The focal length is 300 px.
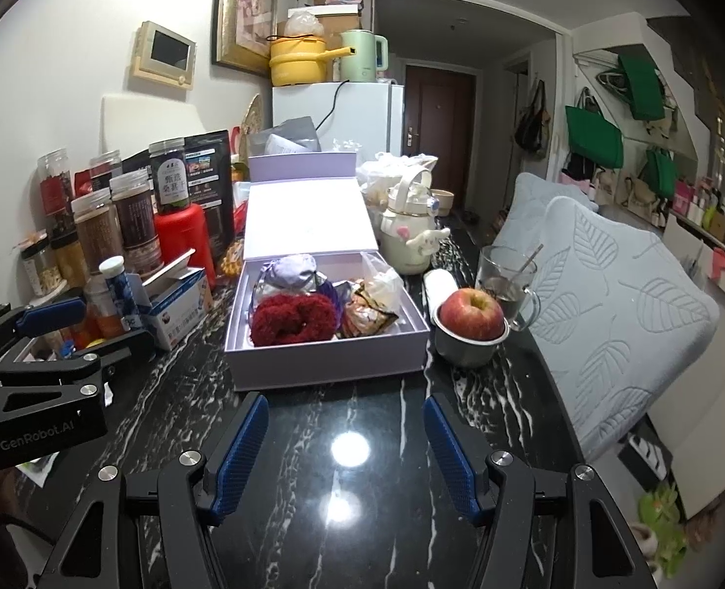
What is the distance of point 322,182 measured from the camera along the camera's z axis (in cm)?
59.2

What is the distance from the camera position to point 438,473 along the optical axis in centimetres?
23.3

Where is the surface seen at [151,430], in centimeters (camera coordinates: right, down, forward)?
(-22.4, 14.1, 24.0)

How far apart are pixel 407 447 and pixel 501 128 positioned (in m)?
3.504

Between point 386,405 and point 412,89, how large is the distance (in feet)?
13.176

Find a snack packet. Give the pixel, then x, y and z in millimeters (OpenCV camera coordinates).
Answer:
[370,318], at (8, 26, 325)

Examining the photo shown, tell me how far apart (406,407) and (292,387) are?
0.126 meters

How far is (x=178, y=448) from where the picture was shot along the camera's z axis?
9.02 inches

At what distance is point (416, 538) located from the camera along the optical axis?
18.0 centimetres

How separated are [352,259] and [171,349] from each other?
31.5 cm

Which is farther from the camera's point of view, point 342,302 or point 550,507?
point 342,302

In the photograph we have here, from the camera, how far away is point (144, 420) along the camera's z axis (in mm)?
248

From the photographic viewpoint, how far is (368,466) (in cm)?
24.0

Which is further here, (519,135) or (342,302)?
(519,135)

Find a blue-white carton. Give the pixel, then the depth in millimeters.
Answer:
[177,306], 356 millimeters

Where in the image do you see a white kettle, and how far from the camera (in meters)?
(409, 227), 0.496 meters

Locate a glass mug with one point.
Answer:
(505, 281)

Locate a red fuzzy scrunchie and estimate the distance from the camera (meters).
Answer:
[292, 318], 0.337 meters

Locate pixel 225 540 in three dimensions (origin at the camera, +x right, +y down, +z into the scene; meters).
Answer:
(-0.107, 0.194, 0.162)

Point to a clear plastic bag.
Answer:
(384,284)

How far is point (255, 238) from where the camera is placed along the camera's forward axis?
484mm

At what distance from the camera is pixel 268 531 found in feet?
0.581

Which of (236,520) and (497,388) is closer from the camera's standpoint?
(236,520)
